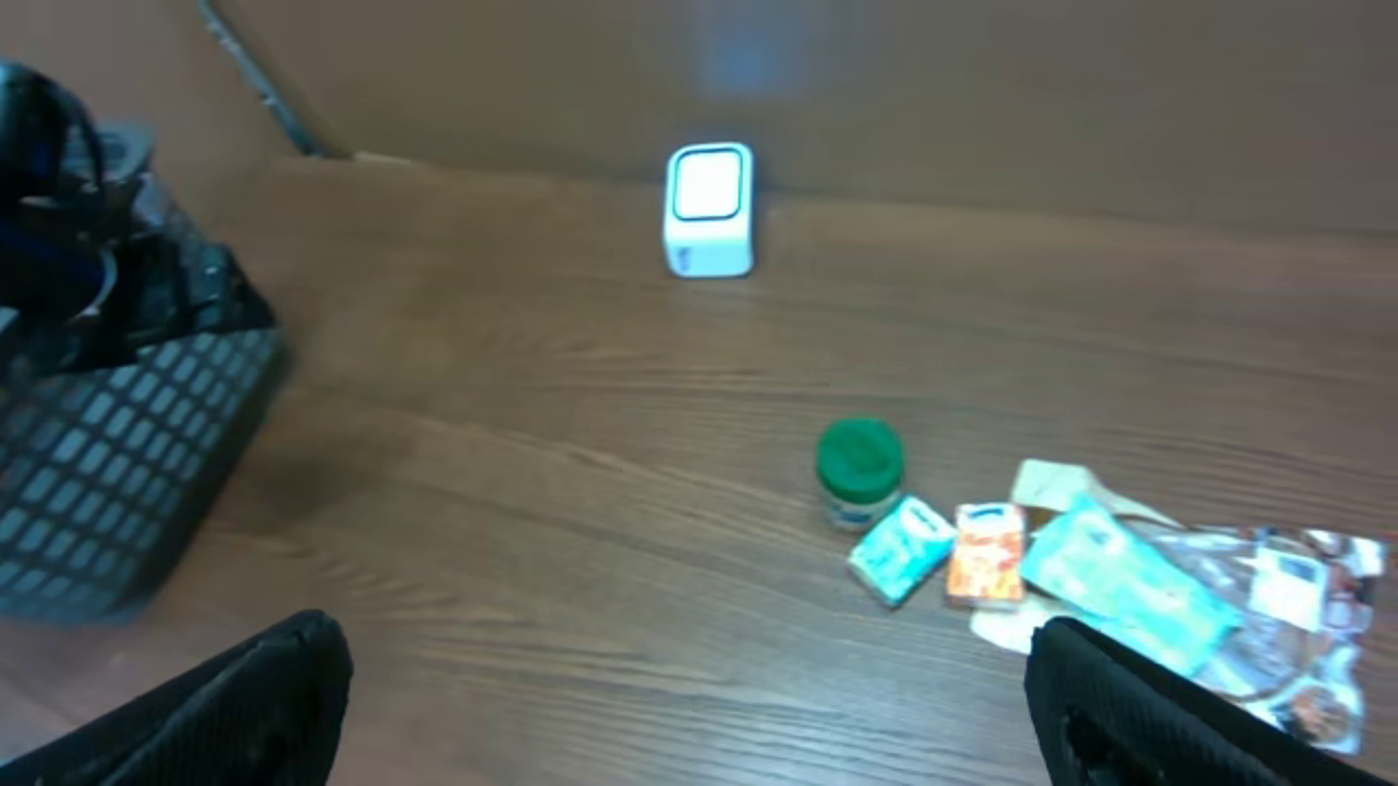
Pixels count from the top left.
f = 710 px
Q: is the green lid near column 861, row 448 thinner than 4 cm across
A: Nope
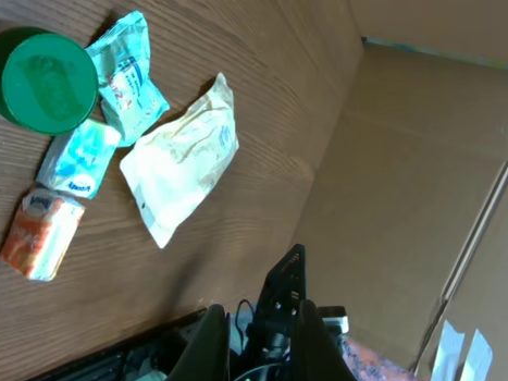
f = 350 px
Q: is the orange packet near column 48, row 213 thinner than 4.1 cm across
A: Nope
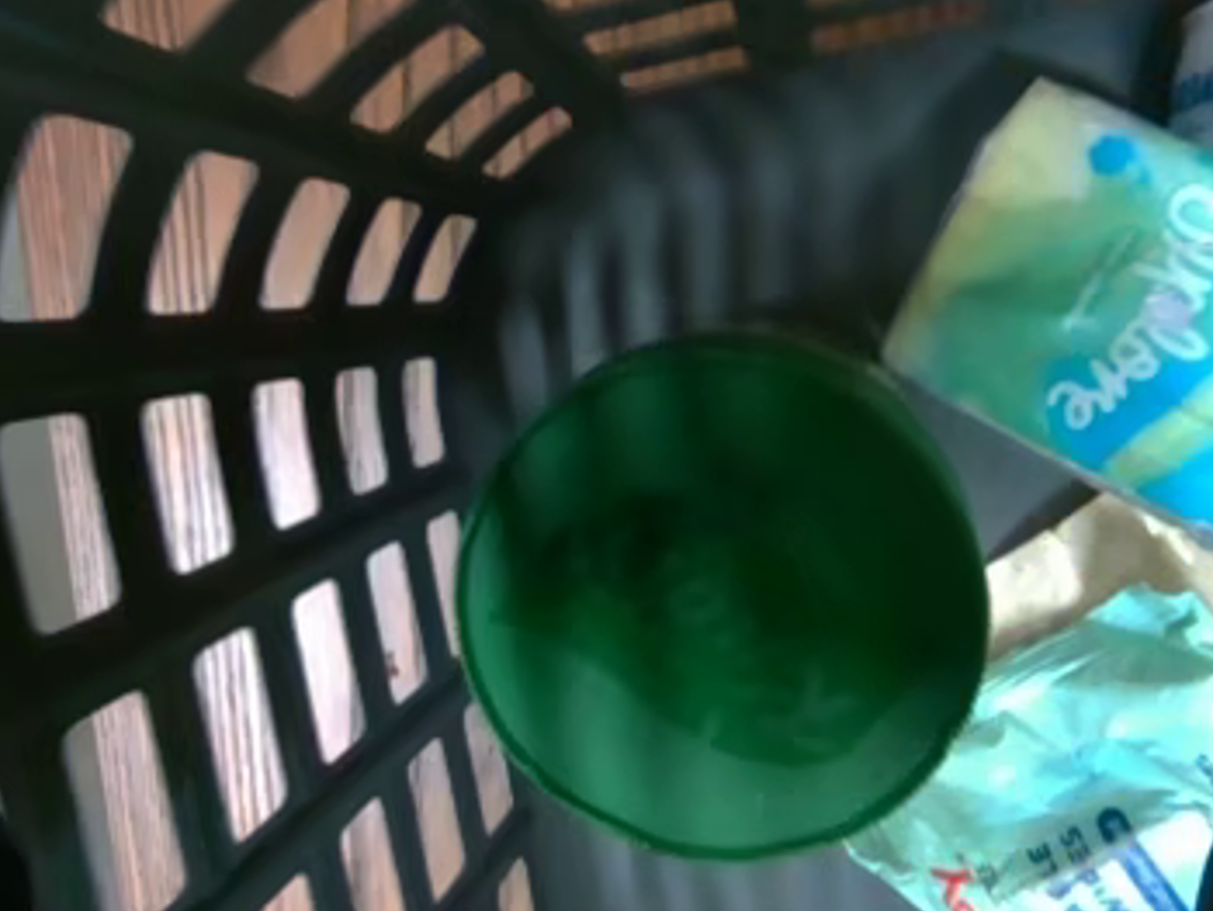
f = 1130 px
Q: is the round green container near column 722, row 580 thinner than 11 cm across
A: Yep
